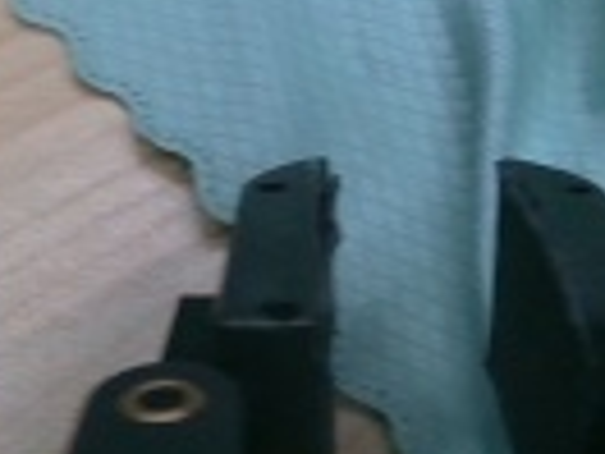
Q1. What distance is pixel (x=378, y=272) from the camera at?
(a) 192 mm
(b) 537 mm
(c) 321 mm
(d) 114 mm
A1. d

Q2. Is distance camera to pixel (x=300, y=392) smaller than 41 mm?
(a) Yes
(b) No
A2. b

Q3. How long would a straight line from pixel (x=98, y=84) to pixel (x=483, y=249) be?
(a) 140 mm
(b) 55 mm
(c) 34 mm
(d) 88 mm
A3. b

